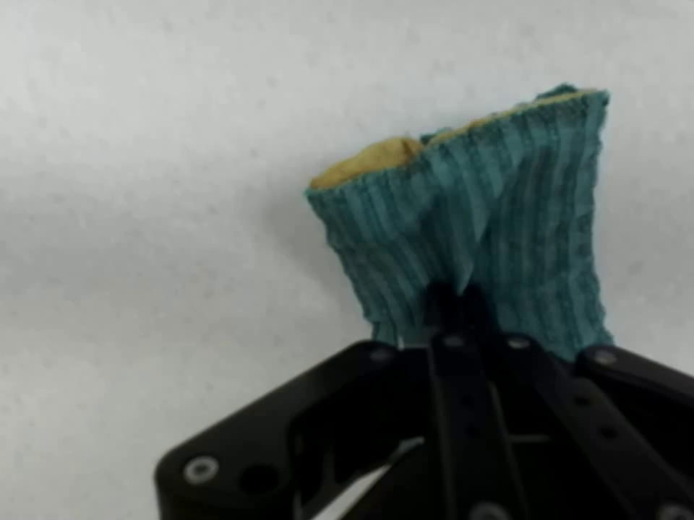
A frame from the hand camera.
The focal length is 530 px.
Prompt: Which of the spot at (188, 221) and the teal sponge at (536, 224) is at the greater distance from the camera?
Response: the spot at (188, 221)

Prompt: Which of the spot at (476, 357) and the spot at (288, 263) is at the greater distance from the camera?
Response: the spot at (288, 263)

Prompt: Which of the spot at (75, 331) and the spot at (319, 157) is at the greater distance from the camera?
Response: the spot at (75, 331)

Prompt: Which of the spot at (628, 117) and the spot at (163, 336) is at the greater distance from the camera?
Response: the spot at (163, 336)

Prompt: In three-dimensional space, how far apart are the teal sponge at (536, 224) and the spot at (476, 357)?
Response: 48 millimetres

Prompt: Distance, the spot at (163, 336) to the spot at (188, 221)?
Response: 45 millimetres

